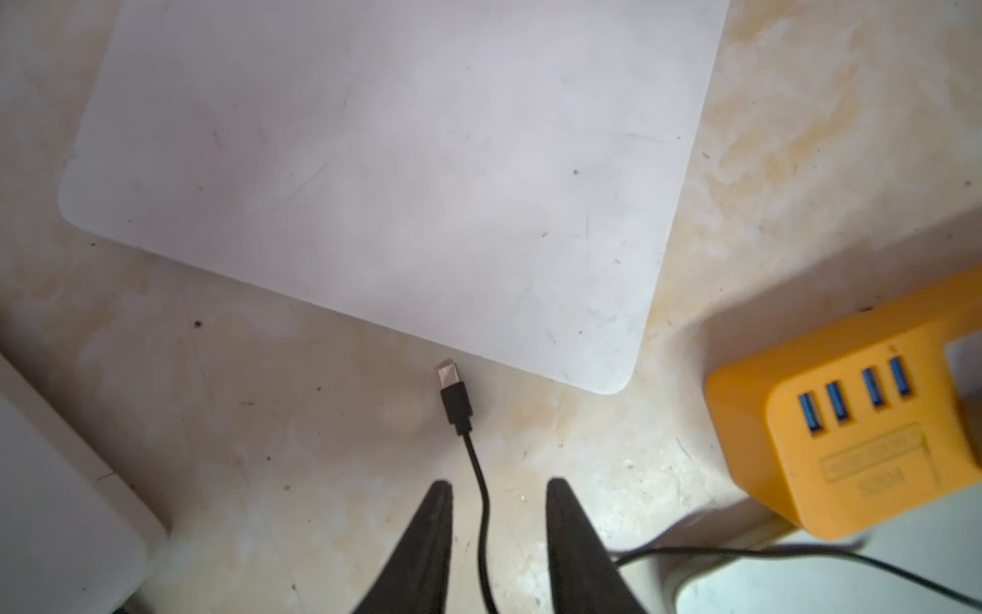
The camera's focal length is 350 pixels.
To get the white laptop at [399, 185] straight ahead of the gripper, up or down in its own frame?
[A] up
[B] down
[A]
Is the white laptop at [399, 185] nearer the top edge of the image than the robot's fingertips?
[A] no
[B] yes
[B]
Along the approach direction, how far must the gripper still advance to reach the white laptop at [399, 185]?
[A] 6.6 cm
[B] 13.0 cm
[A]
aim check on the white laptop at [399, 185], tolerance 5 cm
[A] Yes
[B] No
[B]
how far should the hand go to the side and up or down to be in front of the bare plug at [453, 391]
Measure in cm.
1.5 cm left, then 0.3 cm up
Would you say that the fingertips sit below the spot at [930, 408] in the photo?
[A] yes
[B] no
[A]
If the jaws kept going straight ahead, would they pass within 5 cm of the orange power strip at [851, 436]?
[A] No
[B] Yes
[A]
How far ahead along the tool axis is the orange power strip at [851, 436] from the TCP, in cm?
1.6 cm
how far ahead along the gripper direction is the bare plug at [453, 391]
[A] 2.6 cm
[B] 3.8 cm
[B]
